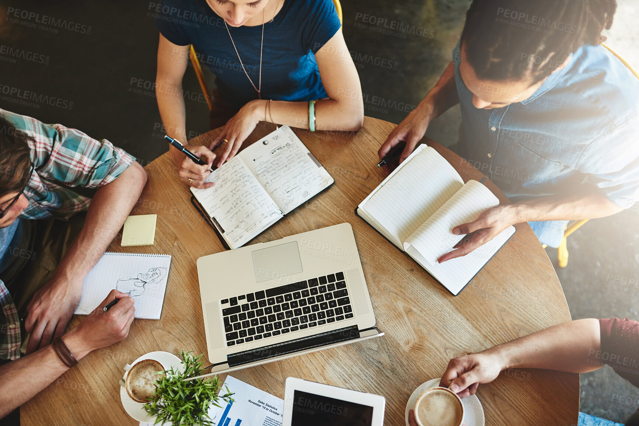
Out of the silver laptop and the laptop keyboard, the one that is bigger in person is the silver laptop.
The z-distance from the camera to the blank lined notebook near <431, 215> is 95.5 cm.
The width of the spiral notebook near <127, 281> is 18.7 cm.
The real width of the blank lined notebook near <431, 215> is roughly 27.6 cm.
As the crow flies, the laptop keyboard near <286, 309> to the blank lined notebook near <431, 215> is 36.2 cm.
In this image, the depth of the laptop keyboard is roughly 93.0 cm.
